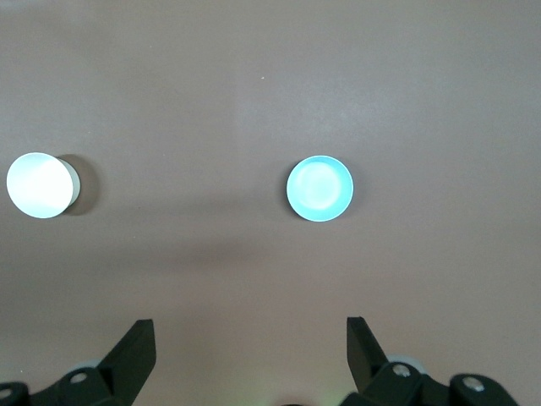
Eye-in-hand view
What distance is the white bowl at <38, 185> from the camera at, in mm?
597 millimetres

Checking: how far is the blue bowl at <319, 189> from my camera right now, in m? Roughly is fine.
0.63 metres

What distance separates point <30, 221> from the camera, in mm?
656 millimetres

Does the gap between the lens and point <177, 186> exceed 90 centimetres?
Nope

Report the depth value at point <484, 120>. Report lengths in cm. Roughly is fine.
61 centimetres

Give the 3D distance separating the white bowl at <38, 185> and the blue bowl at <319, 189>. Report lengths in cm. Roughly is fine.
52 centimetres

